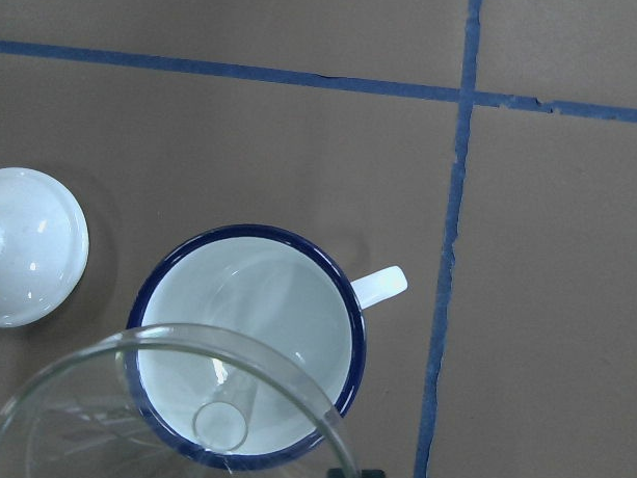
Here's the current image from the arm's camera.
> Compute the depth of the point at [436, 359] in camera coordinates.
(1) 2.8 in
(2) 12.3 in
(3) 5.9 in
2
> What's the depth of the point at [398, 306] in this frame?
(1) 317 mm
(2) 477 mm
1
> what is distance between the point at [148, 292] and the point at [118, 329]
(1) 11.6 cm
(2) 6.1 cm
1
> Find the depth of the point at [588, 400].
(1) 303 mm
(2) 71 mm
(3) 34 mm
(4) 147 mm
1
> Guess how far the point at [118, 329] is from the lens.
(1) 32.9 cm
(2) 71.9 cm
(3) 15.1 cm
1
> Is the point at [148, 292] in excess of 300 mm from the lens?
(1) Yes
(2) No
2
